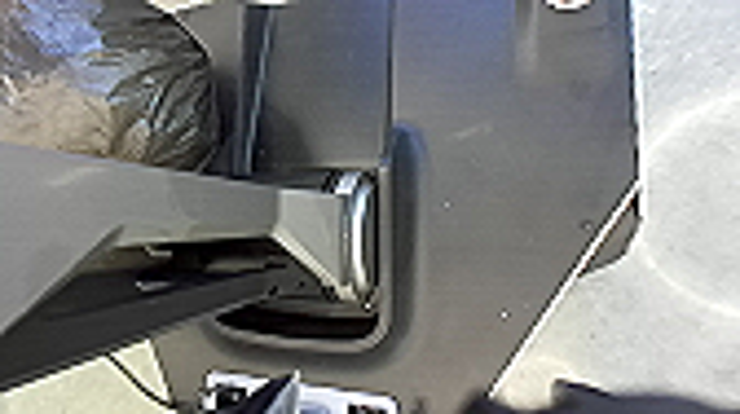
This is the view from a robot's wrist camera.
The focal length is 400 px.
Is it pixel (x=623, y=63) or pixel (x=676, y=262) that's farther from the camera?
Pixel (x=676, y=262)

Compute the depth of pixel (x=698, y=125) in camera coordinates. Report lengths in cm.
55.0 cm

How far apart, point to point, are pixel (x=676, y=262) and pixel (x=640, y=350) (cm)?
13.8 cm

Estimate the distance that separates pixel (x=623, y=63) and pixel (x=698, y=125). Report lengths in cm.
30.0 cm

